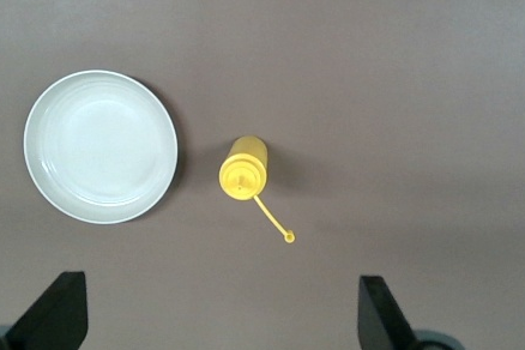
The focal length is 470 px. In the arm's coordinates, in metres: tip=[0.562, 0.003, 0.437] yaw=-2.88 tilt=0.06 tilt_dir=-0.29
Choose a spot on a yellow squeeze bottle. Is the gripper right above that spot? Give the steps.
Yellow squeeze bottle: pixel (245, 168)
Spot straight below the gripper: (262, 134)
Gap right in the image ≈ -0.012 m
Gap up in the image ≈ -0.014 m
Image right, in the arm's axes = (cos(yaw), sin(yaw)) = (cos(-2.88), sin(-2.88)) = (-0.966, -0.259)
Image up, in the arm's axes = (-sin(yaw), cos(yaw)) = (0.259, -0.966)
Move = gap right × image right + gap up × image up = -0.012 × (-0.966, -0.259) + (-0.014) × (0.259, -0.966) = (0.008, 0.017) m
Goal = tip + move = (0.562, 0.003) + (0.008, 0.017) = (0.570, 0.020) m
Length of the move = √(0.008² + 0.017²) = 0.019 m
Lined up (within 0.02 m)? 0.019 < 0.02, so yes
